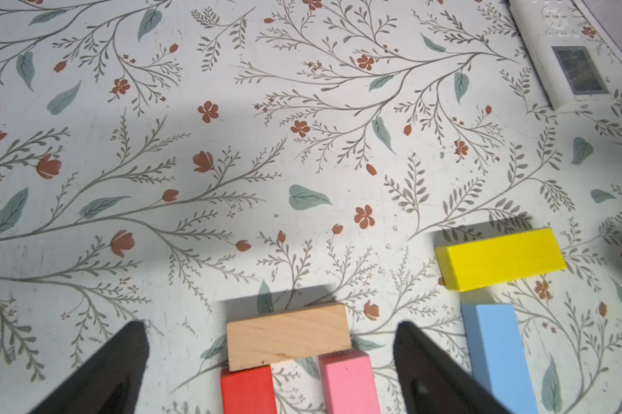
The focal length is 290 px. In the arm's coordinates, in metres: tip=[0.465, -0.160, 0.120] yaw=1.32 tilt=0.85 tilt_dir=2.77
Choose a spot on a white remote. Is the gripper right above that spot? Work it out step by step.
White remote: at (562, 49)
Going straight down, the gripper lands at: (248, 312)
Error right in the picture ≈ 0.288 m
Error up in the picture ≈ 0.209 m
Picture right, in the arm's axes = (cos(yaw), sin(yaw)) = (cos(1.32), sin(1.32)) = (0.248, 0.969)
Picture up, in the arm's axes = (-sin(yaw), cos(yaw)) = (-0.969, 0.248)
Move = error right * picture right + error up * picture up = 0.288 * (0.248, 0.969) + 0.209 * (-0.969, 0.248) = (-0.131, 0.331) m
Target = tip + move = (0.465, -0.160) + (-0.131, 0.331) = (0.334, 0.171) m
Distance to move = sqrt((-0.131)^2 + 0.331^2) = 0.356 m
Lined up (within 0.02 m)? 0.356 >= 0.02, so no
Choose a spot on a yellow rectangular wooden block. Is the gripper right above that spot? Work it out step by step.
Yellow rectangular wooden block: at (481, 263)
Going straight down, the gripper lands at: (248, 312)
Error right in the picture ≈ 0.162 m
Error up in the picture ≈ 0.028 m
Picture right, in the arm's axes = (cos(yaw), sin(yaw)) = (cos(1.32), sin(1.32)) = (0.248, 0.969)
Picture up, in the arm's axes = (-sin(yaw), cos(yaw)) = (-0.969, 0.248)
Move = error right * picture right + error up * picture up = 0.162 * (0.248, 0.969) + 0.028 * (-0.969, 0.248) = (0.013, 0.164) m
Target = tip + move = (0.465, -0.160) + (0.013, 0.164) = (0.478, 0.004) m
Distance to move = sqrt(0.013^2 + 0.164^2) = 0.165 m
Lined up (within 0.02 m)? 0.165 >= 0.02, so no
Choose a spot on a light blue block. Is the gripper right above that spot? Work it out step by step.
Light blue block: at (492, 334)
Going straight down, the gripper lands at: (248, 312)
Error right in the picture ≈ 0.159 m
Error up in the picture ≈ -0.013 m
Picture right, in the arm's axes = (cos(yaw), sin(yaw)) = (cos(1.32), sin(1.32)) = (0.248, 0.969)
Picture up, in the arm's axes = (-sin(yaw), cos(yaw)) = (-0.969, 0.248)
Move = error right * picture right + error up * picture up = 0.159 * (0.248, 0.969) + (-0.013) * (-0.969, 0.248) = (0.052, 0.151) m
Target = tip + move = (0.465, -0.160) + (0.052, 0.151) = (0.517, -0.009) m
Distance to move = sqrt(0.052^2 + 0.151^2) = 0.160 m
Lined up (within 0.02 m)? 0.160 >= 0.02, so no
